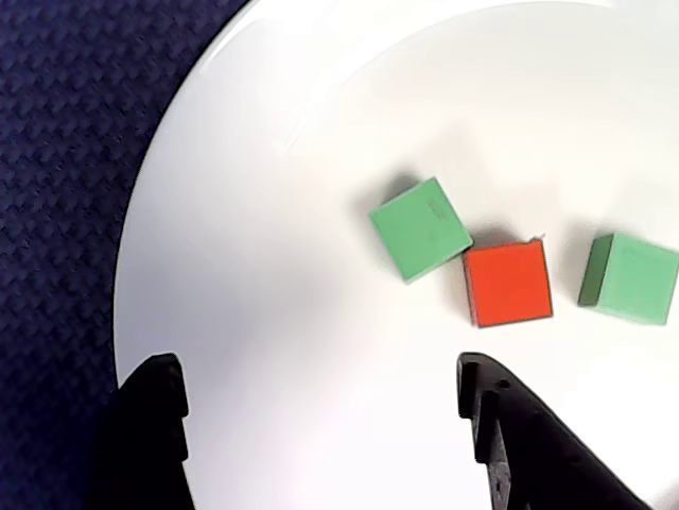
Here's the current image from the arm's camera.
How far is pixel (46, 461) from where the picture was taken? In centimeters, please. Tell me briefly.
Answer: 15.6 centimetres from the camera.
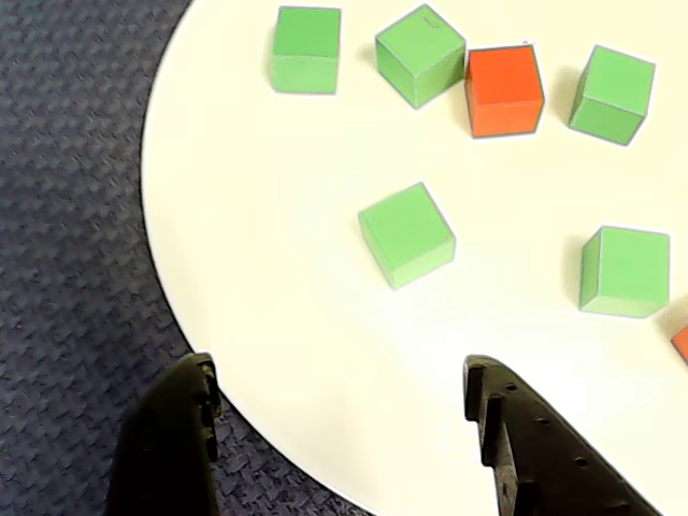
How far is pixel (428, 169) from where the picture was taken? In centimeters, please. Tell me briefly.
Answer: 20.6 centimetres from the camera.
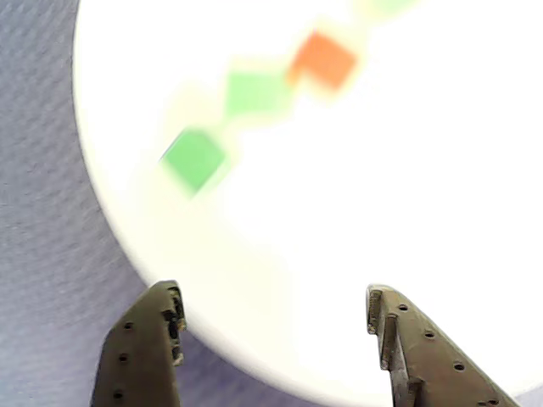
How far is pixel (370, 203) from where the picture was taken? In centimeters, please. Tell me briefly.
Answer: 18.6 centimetres from the camera.
